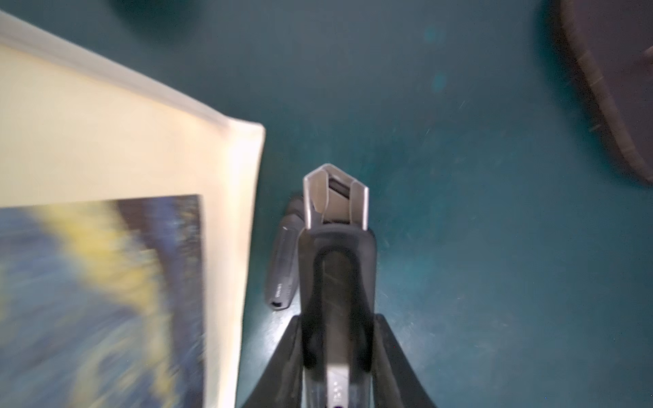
(1) Let me check the distance from the spot at (366, 330) to the spot at (346, 77). I need it in cm.
Solution: Just about 22.1 centimeters.
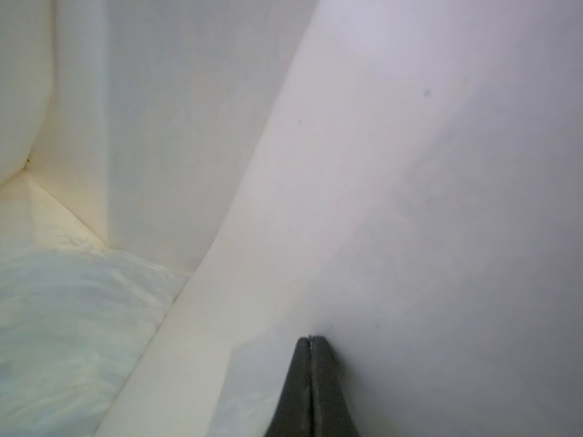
(2) Let me check the distance from the spot at (409, 93) to the spot at (453, 157). I need it in cm.
Solution: Just about 2.3 centimeters.
